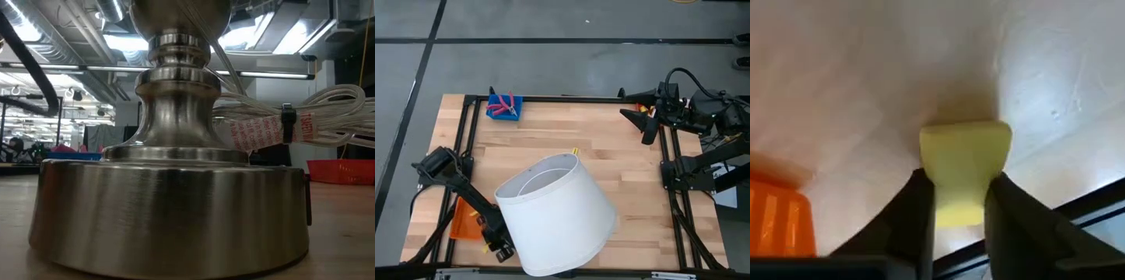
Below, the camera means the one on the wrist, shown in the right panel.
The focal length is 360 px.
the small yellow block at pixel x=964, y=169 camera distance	4.0 in
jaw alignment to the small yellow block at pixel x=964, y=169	Right by 0.1 in and up by 0.3 in
